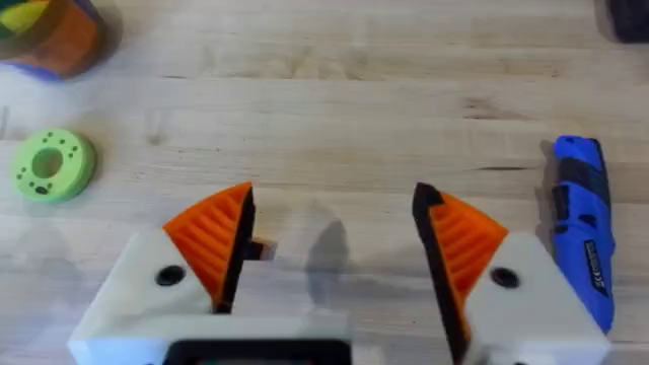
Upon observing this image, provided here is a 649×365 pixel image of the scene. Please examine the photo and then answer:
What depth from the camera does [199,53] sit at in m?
0.47

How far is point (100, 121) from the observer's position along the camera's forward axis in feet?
1.49

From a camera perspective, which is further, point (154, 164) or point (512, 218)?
point (154, 164)

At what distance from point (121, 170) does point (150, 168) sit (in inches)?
1.42

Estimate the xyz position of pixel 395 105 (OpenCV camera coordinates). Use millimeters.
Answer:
(79, -83, 436)

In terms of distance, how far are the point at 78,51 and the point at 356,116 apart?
1.112 ft

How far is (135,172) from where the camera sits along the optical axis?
437 mm

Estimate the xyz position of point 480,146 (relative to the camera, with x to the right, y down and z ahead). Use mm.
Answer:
(170, -34, 418)

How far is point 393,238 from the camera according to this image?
401mm

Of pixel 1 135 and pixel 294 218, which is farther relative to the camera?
pixel 1 135

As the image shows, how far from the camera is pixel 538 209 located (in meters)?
0.40

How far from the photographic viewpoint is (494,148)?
41.7 centimetres

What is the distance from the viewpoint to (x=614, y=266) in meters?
0.38

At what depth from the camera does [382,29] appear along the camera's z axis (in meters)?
0.46

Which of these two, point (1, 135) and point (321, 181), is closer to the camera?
point (321, 181)

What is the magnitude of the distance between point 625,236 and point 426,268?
8.23 inches

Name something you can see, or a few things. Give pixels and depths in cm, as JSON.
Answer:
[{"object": "screwdriver", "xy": [584, 238], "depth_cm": 35.1}]

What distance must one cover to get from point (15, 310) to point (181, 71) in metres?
0.33
